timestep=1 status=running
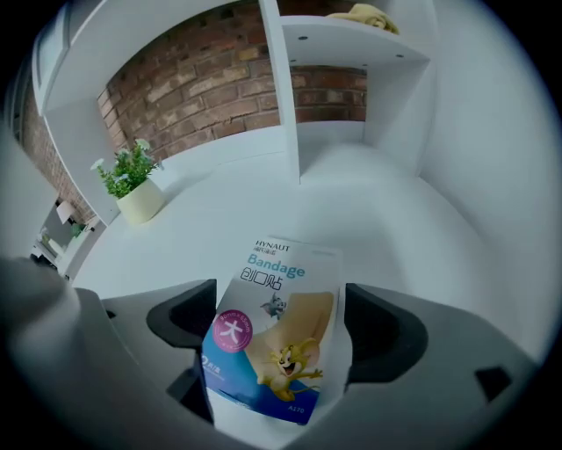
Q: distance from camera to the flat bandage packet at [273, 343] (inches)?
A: approx. 2.8 inches
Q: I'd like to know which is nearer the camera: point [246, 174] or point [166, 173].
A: point [246, 174]
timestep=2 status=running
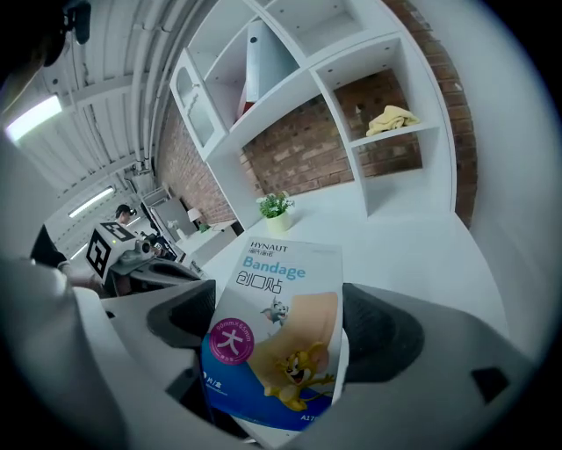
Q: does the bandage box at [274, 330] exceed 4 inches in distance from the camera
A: no
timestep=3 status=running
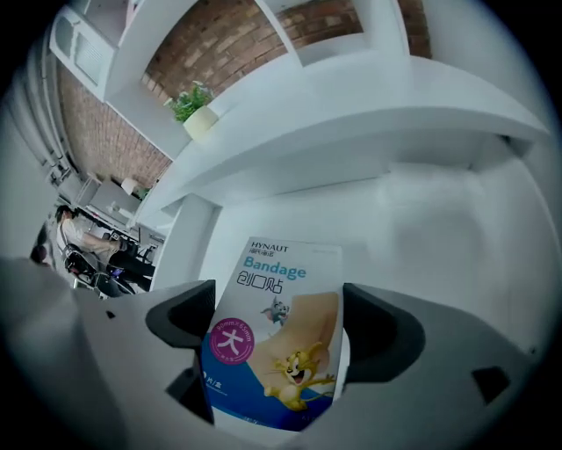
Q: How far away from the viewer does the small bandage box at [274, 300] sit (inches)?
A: approx. 3.7 inches
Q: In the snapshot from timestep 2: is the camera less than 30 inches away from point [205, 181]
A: no
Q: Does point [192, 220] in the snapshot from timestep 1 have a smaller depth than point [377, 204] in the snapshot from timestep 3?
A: no
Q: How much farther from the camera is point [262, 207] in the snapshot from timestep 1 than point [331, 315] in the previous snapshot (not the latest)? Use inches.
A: 5.2 inches
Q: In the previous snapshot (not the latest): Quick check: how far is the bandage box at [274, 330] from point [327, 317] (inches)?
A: approx. 1.3 inches
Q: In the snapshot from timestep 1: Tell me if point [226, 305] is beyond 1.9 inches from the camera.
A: yes
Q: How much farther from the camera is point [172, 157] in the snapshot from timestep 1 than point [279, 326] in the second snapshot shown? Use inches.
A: 12.4 inches
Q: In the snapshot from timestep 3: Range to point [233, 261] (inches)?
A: approx. 8.8 inches
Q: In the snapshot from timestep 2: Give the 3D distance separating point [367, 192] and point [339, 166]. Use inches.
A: approx. 8.0 inches
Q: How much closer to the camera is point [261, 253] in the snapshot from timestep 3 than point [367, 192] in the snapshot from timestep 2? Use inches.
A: 16.4 inches
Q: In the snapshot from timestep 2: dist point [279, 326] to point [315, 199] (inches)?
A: approx. 27.8 inches
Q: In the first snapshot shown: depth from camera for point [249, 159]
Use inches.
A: approx. 14.6 inches
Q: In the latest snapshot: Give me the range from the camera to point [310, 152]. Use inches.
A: approx. 5.8 inches
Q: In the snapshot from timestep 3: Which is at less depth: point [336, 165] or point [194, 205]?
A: point [336, 165]
